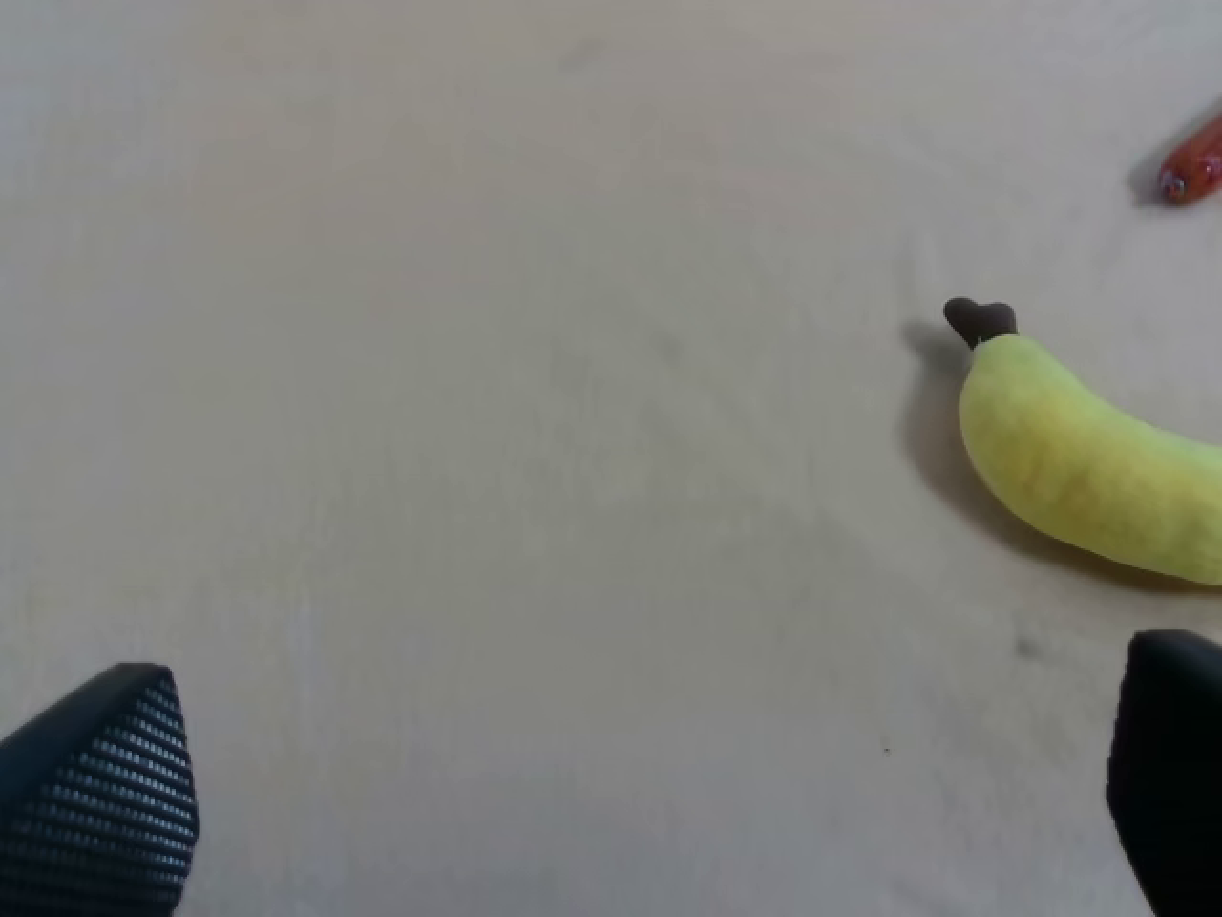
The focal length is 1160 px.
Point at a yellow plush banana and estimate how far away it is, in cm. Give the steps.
Location: (1104, 482)
Edges: (1030, 524), (1109, 405)
Size in pixels = sqrt((1109 - 1030)^2 + (524 - 405)^2) = 143 px
Actual size: about 4.9 cm
Distance from the camera = focal length * actual size / size in pixels = 1160 * 4.9 / 143 = 39.7 cm
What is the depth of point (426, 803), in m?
0.359
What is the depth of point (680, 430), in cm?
44.5
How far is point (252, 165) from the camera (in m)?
0.516
